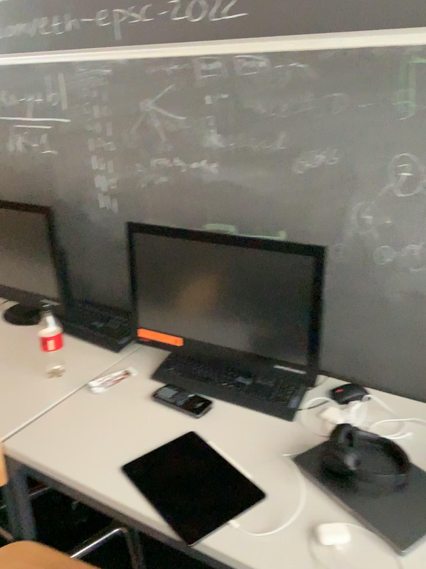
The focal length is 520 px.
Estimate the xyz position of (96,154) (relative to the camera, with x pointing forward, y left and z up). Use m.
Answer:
(1.79, 0.40, 0.45)

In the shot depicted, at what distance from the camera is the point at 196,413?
1.41 meters

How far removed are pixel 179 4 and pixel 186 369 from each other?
1.11 meters

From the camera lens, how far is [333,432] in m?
1.20

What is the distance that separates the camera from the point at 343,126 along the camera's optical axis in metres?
1.32

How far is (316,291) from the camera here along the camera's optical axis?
4.41ft

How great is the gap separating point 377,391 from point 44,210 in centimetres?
123

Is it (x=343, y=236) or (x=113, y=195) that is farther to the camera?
(x=113, y=195)

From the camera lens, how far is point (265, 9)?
1.44 m

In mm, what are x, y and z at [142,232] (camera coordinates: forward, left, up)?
(1544, 209, 156)

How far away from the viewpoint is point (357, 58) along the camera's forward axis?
125cm

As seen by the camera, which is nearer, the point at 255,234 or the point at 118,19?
the point at 255,234

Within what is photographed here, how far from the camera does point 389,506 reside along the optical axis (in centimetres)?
108

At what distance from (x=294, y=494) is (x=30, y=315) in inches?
47.2

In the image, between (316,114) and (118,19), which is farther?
(118,19)

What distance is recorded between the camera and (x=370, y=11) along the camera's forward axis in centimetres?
130

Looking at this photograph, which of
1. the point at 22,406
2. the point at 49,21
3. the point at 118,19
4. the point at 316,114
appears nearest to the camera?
the point at 316,114

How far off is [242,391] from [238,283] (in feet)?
1.03

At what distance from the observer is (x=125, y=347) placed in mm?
1730

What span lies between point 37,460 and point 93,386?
0.31 meters

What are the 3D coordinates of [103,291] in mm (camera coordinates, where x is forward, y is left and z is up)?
(1994, 420, -25)

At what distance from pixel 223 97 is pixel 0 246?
97 centimetres

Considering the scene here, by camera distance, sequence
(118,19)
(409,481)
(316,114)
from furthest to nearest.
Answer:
(118,19), (316,114), (409,481)
